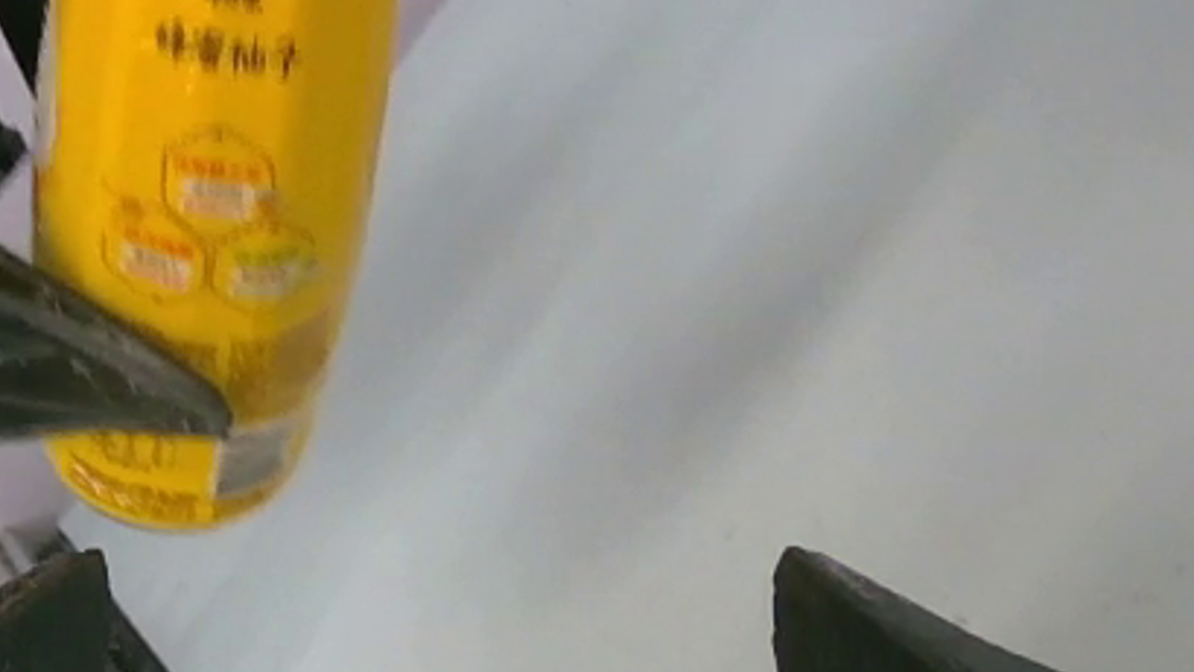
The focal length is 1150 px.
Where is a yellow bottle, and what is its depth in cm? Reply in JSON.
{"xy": [217, 54], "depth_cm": 18.7}
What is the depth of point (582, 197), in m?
0.655
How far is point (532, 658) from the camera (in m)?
0.520
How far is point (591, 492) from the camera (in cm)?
54.7
